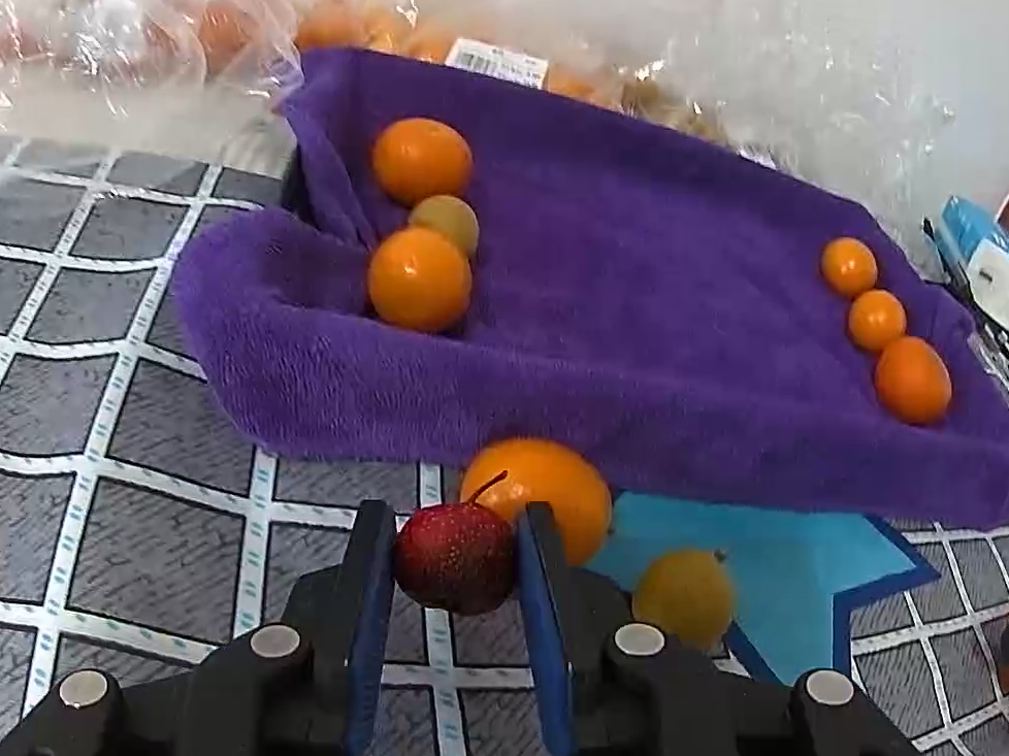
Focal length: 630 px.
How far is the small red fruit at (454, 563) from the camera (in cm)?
11.7
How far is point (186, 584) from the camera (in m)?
0.123
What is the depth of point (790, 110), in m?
0.377
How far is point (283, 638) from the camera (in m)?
0.077
